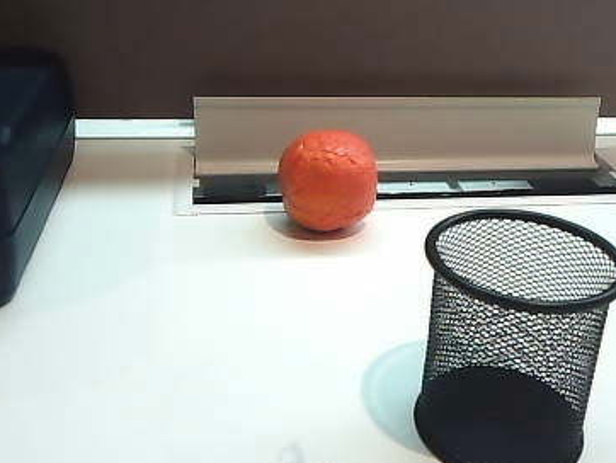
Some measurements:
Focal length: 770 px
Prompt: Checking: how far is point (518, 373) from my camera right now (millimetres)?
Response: I'd say 325 millimetres.

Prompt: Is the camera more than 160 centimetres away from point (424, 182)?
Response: nope

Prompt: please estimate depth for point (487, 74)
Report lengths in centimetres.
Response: 69.8 centimetres.

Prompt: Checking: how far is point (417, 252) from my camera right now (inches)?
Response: Depth: 21.0 inches.

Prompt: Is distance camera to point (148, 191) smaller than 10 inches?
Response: nope

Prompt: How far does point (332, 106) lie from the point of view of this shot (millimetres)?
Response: Roughly 659 millimetres.

